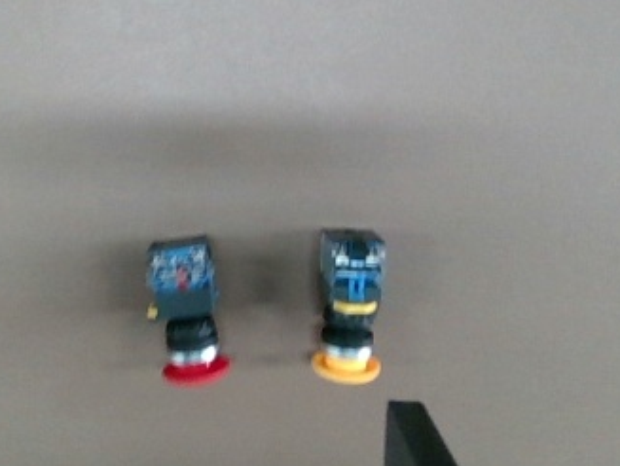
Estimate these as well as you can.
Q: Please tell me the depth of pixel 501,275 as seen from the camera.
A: 45.1 centimetres
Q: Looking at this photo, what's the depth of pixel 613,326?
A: 46.7 centimetres
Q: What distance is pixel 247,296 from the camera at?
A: 43.6 centimetres
